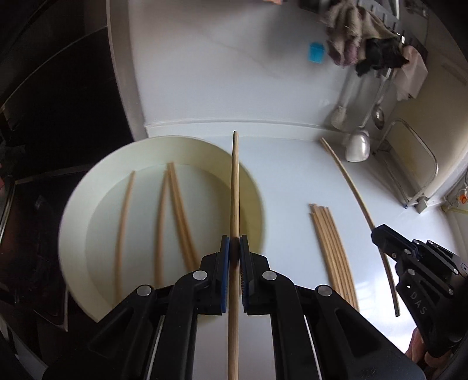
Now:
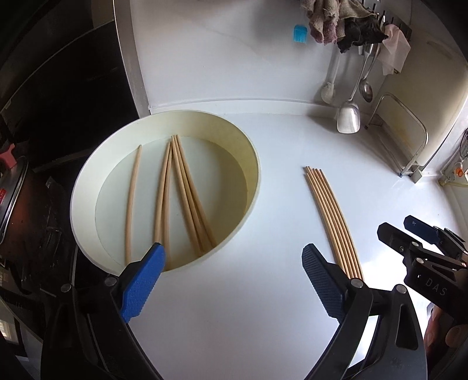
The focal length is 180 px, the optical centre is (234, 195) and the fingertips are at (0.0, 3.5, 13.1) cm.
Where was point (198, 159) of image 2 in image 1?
[195, 192]
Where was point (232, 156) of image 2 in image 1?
[232, 190]
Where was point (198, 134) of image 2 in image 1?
[196, 163]
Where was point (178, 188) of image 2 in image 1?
[174, 223]
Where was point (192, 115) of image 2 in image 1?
[191, 143]
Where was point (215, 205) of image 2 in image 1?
[211, 246]
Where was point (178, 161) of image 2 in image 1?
[174, 193]
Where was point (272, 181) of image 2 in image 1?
[276, 222]
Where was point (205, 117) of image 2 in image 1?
[205, 147]
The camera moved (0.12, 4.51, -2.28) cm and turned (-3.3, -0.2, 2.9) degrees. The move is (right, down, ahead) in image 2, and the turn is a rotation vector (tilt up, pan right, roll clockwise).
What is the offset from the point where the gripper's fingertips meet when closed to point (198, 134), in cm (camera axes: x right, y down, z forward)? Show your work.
Same point in image 1: (196, 163)
Lens distortion: too large to triangulate
Estimated depth: about 32.1 cm
Right of the camera: about -6.8 cm
Down from the camera: about -11.5 cm
From the fingertips = (right, down, depth) - fingertips = (-6.8, -11.5, 32.1) - (0.0, 3.5, 13.1) = (-6.8, -15.0, 19.0) cm
If I closed now, would that point be between the fingertips? no
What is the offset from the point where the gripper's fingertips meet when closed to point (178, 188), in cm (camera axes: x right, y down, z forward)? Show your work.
Same point in image 1: (174, 223)
Lens distortion: too large to triangulate
Estimated depth: about 26.4 cm
Right of the camera: about -8.4 cm
Down from the camera: about -1.1 cm
From the fingertips = (right, down, depth) - fingertips = (-8.4, -1.1, 26.4) - (0.0, 3.5, 13.1) = (-8.4, -4.6, 13.3) cm
If I closed now, would that point be between the fingertips? no
